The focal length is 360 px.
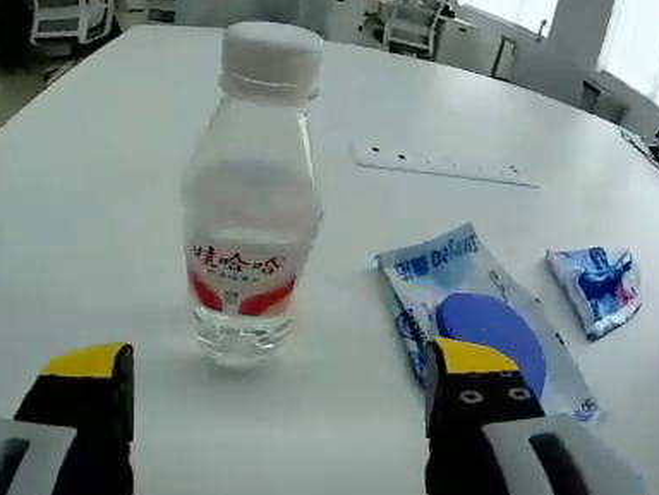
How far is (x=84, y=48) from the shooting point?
68.41 inches

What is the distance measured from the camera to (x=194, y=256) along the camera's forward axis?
0.430 feet

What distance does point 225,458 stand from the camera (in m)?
0.162

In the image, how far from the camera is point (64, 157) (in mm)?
290

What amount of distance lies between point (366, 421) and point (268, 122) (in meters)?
0.171

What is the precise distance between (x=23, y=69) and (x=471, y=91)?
335.8 cm

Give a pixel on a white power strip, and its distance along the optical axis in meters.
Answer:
(440, 160), 0.445 meters

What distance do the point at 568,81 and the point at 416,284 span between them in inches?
62.74

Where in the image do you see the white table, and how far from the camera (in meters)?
[45,193], 0.250 meters

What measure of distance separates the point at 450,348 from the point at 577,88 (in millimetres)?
1742

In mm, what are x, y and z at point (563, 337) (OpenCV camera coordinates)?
(210, 88, 268)

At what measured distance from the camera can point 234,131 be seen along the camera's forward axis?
0.348 ft

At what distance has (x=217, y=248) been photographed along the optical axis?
12.4 cm

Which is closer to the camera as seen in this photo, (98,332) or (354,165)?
(98,332)

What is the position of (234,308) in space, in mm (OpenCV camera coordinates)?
(-39, 27, 149)

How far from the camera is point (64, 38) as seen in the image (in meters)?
1.616

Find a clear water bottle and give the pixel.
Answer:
[251, 210]

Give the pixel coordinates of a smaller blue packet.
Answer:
(596, 286)

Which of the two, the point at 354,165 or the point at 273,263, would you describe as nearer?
the point at 273,263

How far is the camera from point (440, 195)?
385 mm

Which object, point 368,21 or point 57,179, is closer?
point 57,179

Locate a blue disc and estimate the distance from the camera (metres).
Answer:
(474, 322), 0.247 metres
